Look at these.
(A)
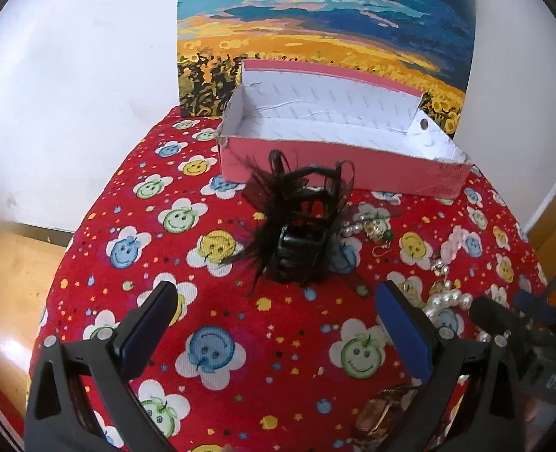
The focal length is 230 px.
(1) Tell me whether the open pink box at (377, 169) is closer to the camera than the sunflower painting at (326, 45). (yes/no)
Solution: yes
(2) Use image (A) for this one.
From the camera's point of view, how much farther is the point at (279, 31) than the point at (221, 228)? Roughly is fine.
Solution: around 6 cm
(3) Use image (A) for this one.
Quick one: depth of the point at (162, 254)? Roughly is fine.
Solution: around 15 cm
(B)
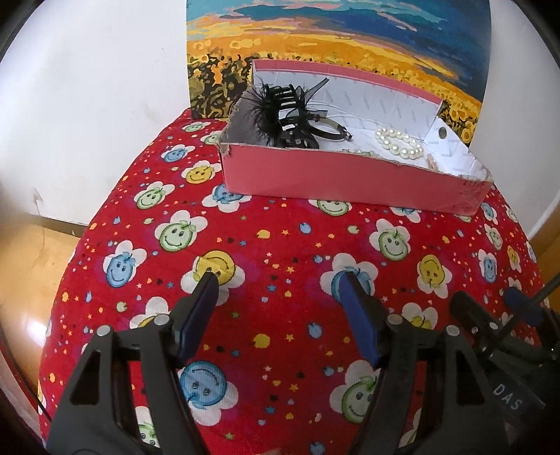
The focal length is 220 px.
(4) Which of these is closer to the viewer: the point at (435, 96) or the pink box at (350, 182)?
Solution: the pink box at (350, 182)
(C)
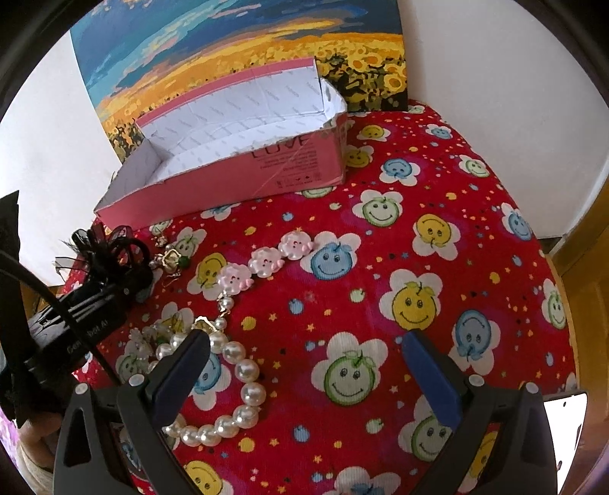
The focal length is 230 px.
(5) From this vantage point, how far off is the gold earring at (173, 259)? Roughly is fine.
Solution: around 17 cm
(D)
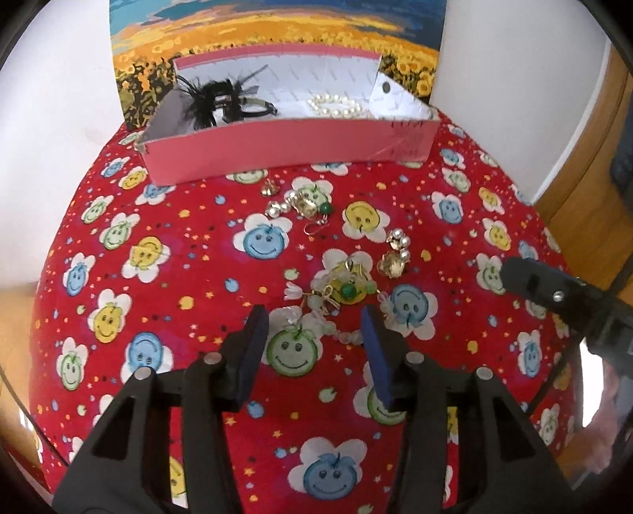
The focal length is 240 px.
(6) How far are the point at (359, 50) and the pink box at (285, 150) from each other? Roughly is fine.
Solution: around 20 cm
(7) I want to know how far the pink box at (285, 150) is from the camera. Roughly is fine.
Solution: around 18 cm
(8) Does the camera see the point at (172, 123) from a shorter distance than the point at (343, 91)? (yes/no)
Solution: yes
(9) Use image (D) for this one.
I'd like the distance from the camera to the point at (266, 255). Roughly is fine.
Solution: around 15 cm
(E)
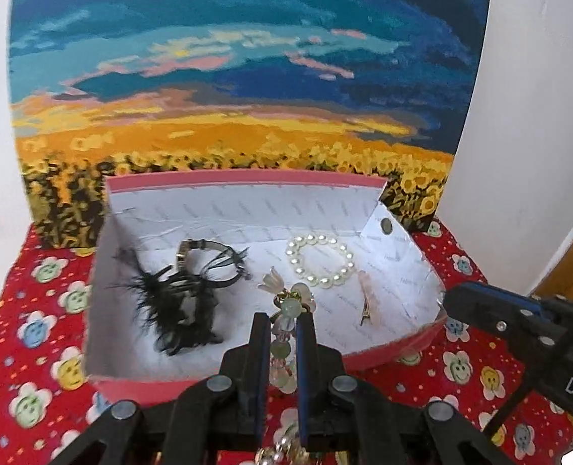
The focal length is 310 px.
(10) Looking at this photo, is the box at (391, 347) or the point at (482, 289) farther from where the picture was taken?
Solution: the box at (391, 347)
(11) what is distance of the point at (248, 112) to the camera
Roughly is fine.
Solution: around 26 cm
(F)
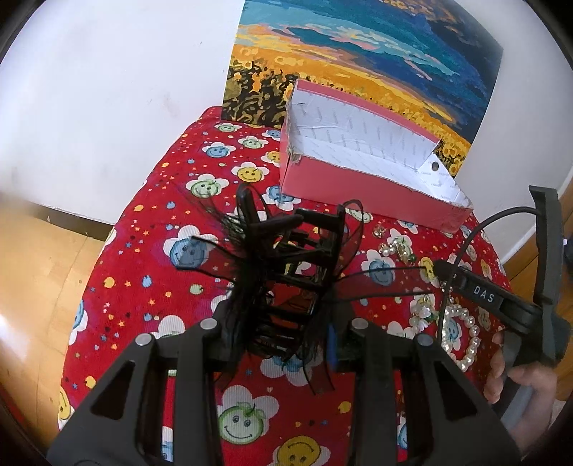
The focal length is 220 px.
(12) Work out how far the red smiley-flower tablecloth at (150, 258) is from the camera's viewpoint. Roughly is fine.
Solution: around 14 cm
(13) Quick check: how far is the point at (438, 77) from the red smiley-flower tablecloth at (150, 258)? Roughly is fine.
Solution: around 47 cm
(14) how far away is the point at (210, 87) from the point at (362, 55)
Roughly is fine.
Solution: around 26 cm
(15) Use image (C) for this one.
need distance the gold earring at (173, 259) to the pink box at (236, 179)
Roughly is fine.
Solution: around 8 cm
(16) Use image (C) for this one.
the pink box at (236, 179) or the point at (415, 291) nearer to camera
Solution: the point at (415, 291)
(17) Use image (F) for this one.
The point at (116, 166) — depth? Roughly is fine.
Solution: around 43 cm
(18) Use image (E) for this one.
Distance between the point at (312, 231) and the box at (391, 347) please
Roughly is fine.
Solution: around 17 cm
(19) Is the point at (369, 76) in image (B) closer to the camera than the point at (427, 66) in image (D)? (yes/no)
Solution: yes
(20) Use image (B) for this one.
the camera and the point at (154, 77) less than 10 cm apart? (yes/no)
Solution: no
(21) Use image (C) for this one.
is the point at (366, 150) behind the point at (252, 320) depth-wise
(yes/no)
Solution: yes
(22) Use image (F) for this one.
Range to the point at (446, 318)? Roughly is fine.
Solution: around 14 cm
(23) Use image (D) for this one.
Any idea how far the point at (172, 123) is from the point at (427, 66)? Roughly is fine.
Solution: around 38 cm
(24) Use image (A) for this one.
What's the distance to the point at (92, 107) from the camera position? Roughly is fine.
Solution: around 32 cm
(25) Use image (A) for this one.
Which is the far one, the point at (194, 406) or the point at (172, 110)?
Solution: the point at (172, 110)
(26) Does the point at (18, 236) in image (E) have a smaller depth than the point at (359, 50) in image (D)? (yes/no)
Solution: no
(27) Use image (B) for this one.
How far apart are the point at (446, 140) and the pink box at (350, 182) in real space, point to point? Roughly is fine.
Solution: around 22 cm
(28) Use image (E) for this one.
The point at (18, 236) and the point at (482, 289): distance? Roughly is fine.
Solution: around 48 cm
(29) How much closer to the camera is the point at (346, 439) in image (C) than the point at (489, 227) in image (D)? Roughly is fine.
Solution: 9 cm
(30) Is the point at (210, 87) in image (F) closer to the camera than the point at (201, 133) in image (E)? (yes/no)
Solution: no
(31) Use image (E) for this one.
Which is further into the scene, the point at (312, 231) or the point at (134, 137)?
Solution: the point at (312, 231)
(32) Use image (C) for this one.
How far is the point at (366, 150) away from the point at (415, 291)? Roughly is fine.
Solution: around 15 cm
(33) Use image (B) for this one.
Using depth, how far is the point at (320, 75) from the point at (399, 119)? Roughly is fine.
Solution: around 13 cm
